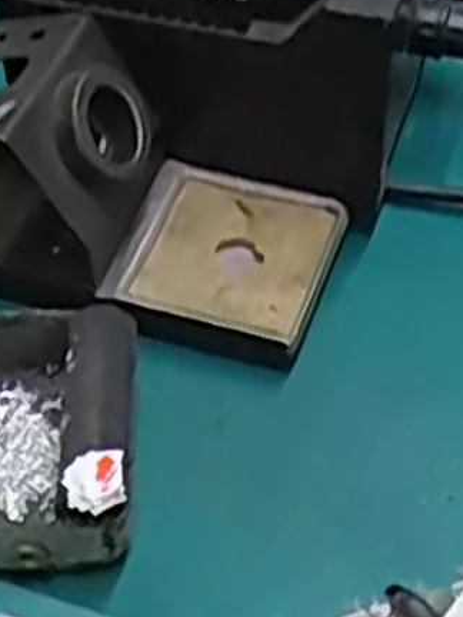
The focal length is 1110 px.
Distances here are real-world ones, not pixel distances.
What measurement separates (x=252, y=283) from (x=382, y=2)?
3.91 inches

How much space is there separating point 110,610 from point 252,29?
190 mm

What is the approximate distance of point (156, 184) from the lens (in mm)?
411

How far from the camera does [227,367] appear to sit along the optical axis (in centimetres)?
37.4

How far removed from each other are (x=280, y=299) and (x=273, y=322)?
1.1 cm

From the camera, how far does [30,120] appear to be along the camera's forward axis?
34.7cm

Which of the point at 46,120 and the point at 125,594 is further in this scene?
the point at 46,120

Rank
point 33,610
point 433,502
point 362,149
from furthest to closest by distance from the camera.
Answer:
point 362,149, point 433,502, point 33,610

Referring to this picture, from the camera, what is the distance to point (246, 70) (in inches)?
14.84

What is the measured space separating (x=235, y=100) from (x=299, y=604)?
0.17 meters

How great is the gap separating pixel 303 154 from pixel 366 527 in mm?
136

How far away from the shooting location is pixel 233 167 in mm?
407

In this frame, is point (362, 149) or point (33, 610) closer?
point (33, 610)

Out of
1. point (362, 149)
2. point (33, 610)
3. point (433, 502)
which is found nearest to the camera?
point (33, 610)

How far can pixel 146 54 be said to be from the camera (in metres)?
0.39

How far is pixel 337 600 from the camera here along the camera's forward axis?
0.32 m

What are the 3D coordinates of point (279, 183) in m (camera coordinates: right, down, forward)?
(0.017, -0.045, 0.404)

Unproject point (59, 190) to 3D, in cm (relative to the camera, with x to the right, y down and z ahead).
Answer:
(-5.4, -3.7, 35.4)

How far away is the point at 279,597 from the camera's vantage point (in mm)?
316

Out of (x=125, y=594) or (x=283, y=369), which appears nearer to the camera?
(x=125, y=594)

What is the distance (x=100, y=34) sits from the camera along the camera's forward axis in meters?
0.38

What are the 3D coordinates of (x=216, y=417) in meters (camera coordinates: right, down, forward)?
(-0.005, 0.035, 0.355)

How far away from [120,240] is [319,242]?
69mm
